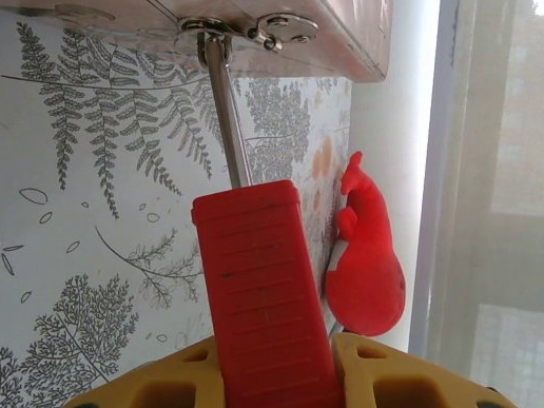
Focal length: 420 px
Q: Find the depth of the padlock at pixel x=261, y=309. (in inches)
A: around 2.9 in
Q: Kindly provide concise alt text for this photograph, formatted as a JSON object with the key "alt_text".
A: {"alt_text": "A red ribbed object with a metal rod between yellow gripper fingers, near a box with a metal latch and a red soft toy on a leaf-patterned surface."}
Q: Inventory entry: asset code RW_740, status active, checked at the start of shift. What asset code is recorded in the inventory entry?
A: The recorded asset code is RW_740.
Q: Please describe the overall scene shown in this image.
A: A gripper's yellow fingers are positioned on either side of a red ribbed object, from which a metal rod extends towards a latch on a pale, shiny box. The surface is white with a grey pattern of leaves and ferns. A red, rounded soft object lies to the right, beside a pale ledge and a bright window-like area.
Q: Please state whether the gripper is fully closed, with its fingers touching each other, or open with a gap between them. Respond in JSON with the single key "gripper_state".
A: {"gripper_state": "open"}
